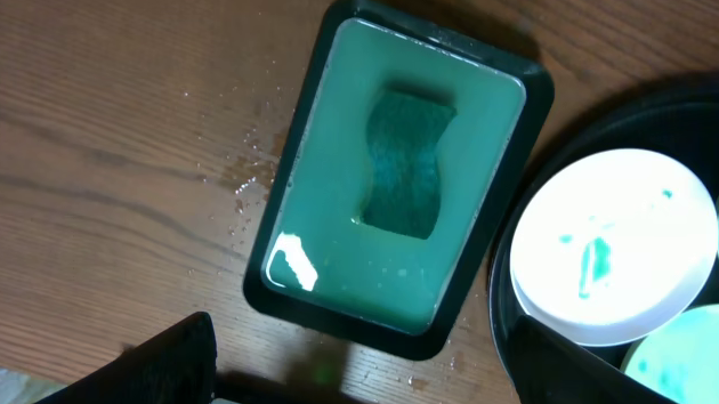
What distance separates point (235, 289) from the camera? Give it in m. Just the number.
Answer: 0.363
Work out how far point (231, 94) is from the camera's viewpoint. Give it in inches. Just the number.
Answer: 12.7
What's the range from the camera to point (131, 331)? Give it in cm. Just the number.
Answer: 37.4
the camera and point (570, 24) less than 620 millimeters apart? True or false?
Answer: true
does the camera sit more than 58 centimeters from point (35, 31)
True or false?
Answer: false
